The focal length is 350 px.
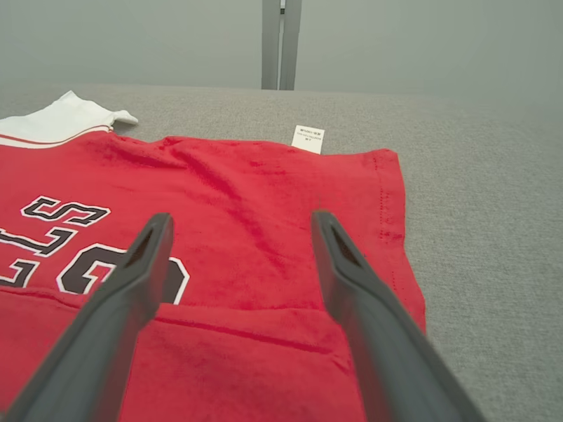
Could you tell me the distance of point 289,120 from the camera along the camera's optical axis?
38.6 cm

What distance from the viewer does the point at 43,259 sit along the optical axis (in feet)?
0.709

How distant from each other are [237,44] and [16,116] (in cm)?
48.2

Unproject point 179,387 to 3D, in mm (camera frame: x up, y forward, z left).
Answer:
(-89, 172, 51)

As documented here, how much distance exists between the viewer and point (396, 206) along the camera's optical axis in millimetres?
264

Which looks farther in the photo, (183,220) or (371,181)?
(371,181)

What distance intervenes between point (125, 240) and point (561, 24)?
854 millimetres

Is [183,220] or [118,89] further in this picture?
[118,89]

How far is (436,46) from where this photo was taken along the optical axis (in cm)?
71.7

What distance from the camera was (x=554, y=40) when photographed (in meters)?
0.699

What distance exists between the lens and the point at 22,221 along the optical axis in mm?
238

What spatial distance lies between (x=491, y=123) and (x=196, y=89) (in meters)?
0.365

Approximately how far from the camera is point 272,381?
0.176m

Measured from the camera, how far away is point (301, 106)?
42.6 centimetres

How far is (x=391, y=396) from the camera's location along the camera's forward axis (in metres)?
0.066

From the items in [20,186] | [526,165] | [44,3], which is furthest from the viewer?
[44,3]

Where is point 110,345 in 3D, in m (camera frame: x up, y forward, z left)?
(-0.025, 0.062, 0.032)

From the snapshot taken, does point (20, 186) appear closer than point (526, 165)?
Yes

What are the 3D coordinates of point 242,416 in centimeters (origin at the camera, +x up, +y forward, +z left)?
(-9.8, 16.7, 1.9)

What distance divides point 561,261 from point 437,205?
84 mm

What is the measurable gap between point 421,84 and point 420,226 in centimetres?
60.0

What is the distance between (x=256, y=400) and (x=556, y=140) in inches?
16.17

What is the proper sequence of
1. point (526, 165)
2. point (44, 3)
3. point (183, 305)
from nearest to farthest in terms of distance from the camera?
point (183, 305) → point (526, 165) → point (44, 3)
